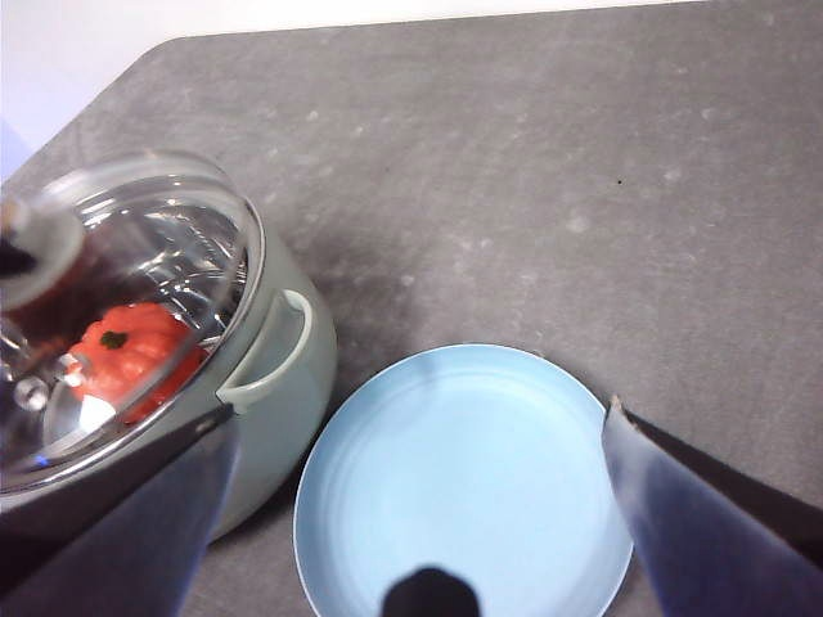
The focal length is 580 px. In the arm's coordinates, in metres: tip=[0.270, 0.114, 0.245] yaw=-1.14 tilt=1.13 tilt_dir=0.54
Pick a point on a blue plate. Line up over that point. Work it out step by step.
Blue plate: pixel (462, 474)
Spot straight below the gripper: below the picture
Offset right in the picture ~ -0.022 m
Offset up in the picture ~ 0.097 m
Picture right, in the arm's axes = (cos(yaw), sin(yaw)) = (cos(-1.14), sin(-1.14)) = (0.418, -0.909)
Picture up, in the arm's axes = (-sin(yaw), cos(yaw)) = (0.909, 0.418)
Move = offset right * picture right + offset up * picture up = -0.022 * (0.418, -0.909) + 0.097 * (0.909, 0.418) = (0.079, 0.061) m
Goal = tip + move = (0.270, 0.114) + (0.079, 0.061) = (0.349, 0.175) m
Distance to move = sqrt(0.079**2 + 0.061**2) = 0.100 m
Lined up before the move (within 0.02 m)? 0.100 >= 0.02, so no
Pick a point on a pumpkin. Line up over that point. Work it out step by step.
Pumpkin: pixel (133, 348)
Spot straight below the gripper: below the picture
Offset right in the picture ~ -0.210 m
Offset up in the picture ~ 0.155 m
Picture right, in the arm's axes = (cos(yaw), sin(yaw)) = (cos(-1.14), sin(-1.14)) = (0.418, -0.909)
Picture up, in the arm's axes = (-sin(yaw), cos(yaw)) = (0.909, 0.418)
Move = offset right * picture right + offset up * picture up = -0.210 * (0.418, -0.909) + 0.155 * (0.909, 0.418) = (0.053, 0.256) m
Goal = tip + move = (0.270, 0.114) + (0.053, 0.256) = (0.323, 0.370) m
Distance to move = sqrt(0.053**2 + 0.256**2) = 0.261 m
Lined up before the move (within 0.02 m)? 0.261 >= 0.02, so no
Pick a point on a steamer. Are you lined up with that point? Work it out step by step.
Steamer: pixel (277, 386)
Spot straight below the gripper: below the picture
Offset right in the picture ~ -0.099 m
Offset up in the picture ~ 0.100 m
Picture right, in the arm's axes = (cos(yaw), sin(yaw)) = (cos(-1.14), sin(-1.14)) = (0.418, -0.909)
Picture up, in the arm's axes = (-sin(yaw), cos(yaw)) = (0.909, 0.418)
Move = offset right * picture right + offset up * picture up = -0.099 * (0.418, -0.909) + 0.100 * (0.909, 0.418) = (0.050, 0.132) m
Goal = tip + move = (0.270, 0.114) + (0.050, 0.132) = (0.320, 0.246) m
Distance to move = sqrt(0.050**2 + 0.132**2) = 0.141 m
Lined up (within 0.02 m)? 0.141 >= 0.02, so no
